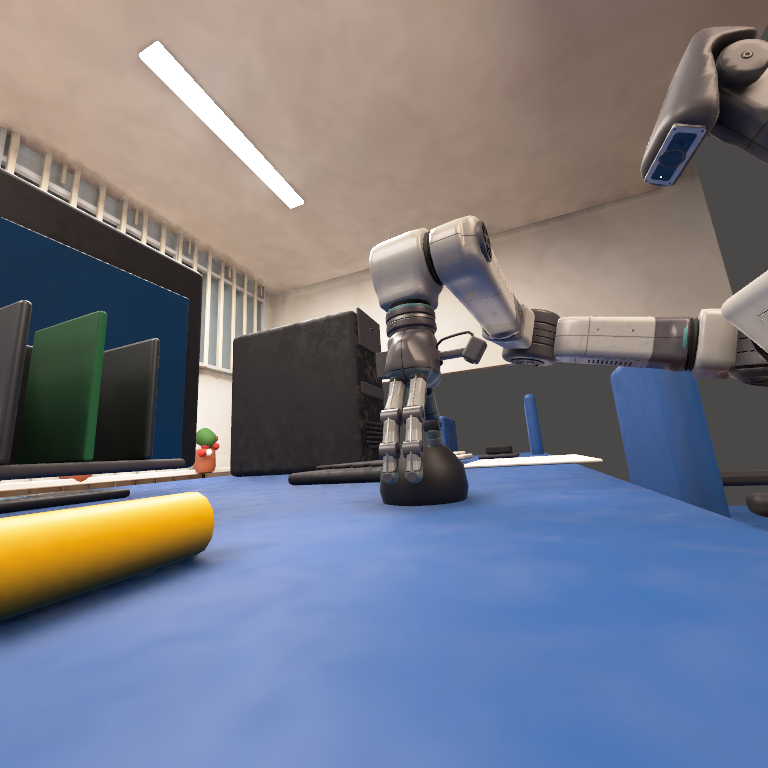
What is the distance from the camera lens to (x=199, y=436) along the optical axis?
361.0 cm

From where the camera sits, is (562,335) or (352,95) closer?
(562,335)

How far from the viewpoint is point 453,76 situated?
2541 mm

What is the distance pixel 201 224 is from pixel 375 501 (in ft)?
14.79

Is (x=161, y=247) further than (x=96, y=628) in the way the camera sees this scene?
Yes

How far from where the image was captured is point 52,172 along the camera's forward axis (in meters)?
3.01

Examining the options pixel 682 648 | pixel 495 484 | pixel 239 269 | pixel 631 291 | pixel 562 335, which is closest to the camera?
pixel 682 648

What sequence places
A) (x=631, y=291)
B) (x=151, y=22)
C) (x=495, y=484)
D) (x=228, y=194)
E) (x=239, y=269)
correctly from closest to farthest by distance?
(x=495, y=484) → (x=151, y=22) → (x=228, y=194) → (x=631, y=291) → (x=239, y=269)

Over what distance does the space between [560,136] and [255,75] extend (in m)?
2.56

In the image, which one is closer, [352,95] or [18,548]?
[18,548]

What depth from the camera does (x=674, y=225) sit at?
146.31 inches

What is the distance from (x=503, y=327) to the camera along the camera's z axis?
565 mm

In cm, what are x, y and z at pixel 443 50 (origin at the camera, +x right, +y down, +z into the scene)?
(40.5, -227.3, 237.2)

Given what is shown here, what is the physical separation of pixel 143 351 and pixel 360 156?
347.6cm

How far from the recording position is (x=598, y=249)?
3958 mm

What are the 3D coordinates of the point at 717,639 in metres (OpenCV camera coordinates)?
(0.082, 0.063, 0.086)

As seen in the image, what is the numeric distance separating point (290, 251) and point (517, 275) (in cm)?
288.8

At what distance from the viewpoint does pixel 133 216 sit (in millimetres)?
3638

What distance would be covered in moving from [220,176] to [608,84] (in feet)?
10.96

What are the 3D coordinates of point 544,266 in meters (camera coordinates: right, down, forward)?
(1.913, -1.401, 4.150)

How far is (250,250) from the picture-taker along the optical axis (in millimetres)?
4450

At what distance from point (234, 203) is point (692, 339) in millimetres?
4124

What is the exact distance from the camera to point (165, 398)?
34.63 inches
